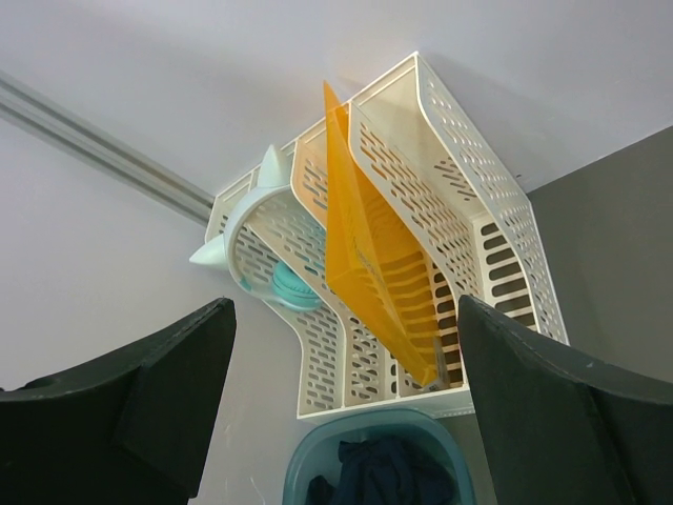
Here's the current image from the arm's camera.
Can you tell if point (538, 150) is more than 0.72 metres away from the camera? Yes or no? no
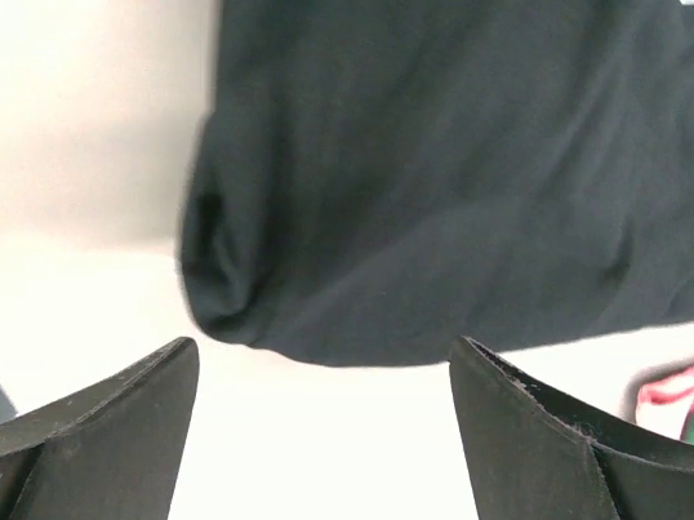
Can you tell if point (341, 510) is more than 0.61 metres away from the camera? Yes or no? no
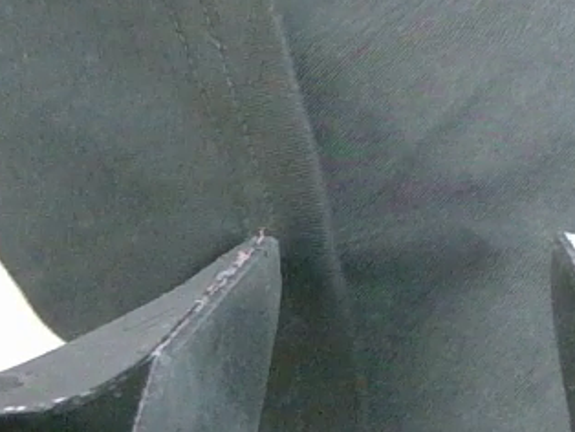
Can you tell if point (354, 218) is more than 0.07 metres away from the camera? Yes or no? yes
